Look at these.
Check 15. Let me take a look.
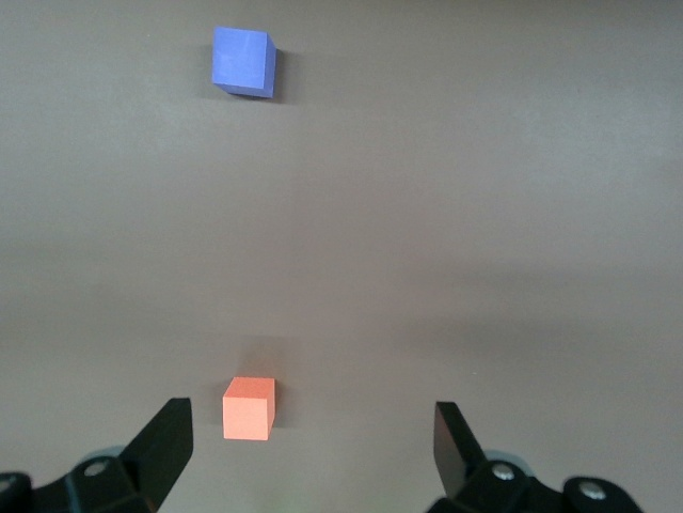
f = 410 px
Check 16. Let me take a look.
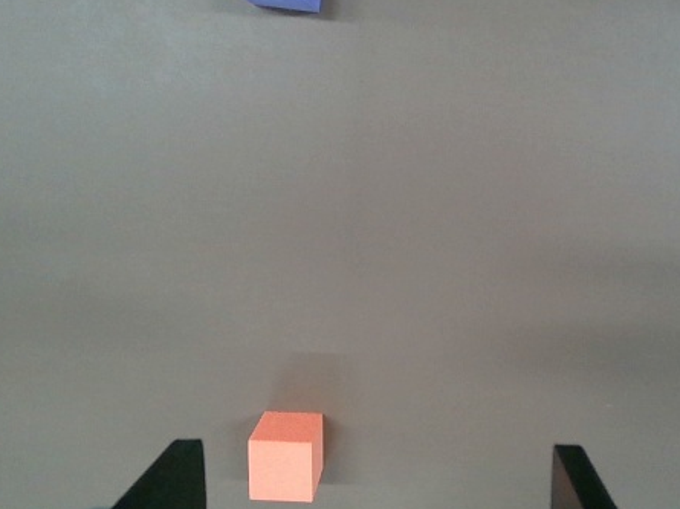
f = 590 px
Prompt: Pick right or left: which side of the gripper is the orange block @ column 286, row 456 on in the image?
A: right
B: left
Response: B

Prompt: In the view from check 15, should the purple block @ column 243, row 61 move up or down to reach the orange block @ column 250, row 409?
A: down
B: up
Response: A

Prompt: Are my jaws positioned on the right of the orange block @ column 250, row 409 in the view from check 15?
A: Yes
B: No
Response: A

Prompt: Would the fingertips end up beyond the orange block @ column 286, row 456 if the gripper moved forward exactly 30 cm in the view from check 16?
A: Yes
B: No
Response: B

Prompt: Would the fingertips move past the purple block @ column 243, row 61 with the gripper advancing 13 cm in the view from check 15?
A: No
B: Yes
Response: A

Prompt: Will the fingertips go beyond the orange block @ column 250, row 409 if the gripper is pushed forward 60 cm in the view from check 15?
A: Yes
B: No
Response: A

